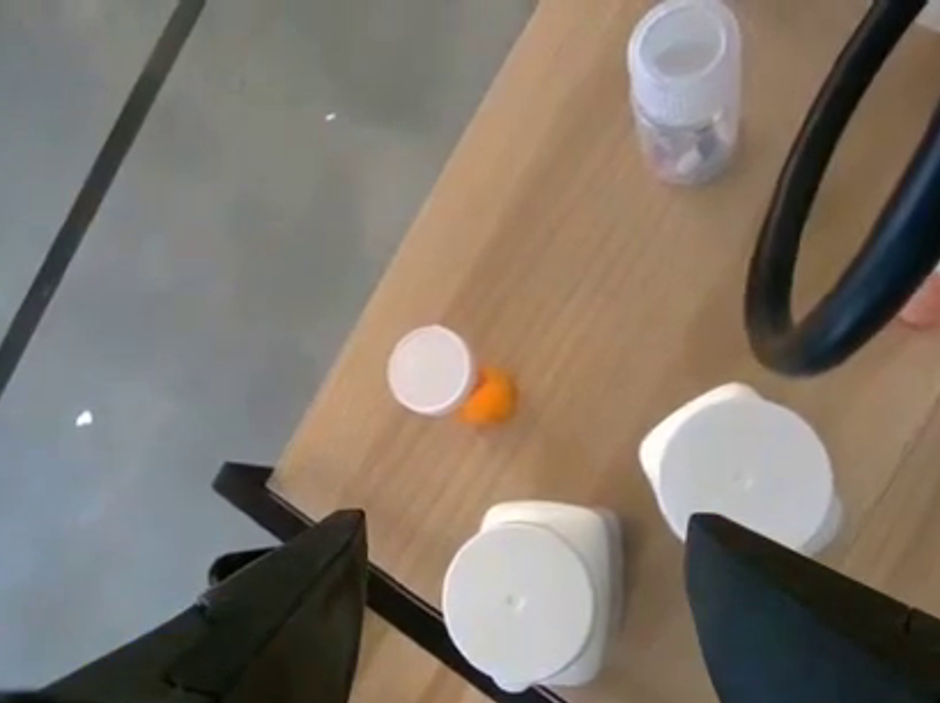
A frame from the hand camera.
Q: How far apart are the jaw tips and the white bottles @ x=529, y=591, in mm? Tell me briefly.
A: The gap between the jaw tips and the white bottles @ x=529, y=591 is about 77 millimeters.
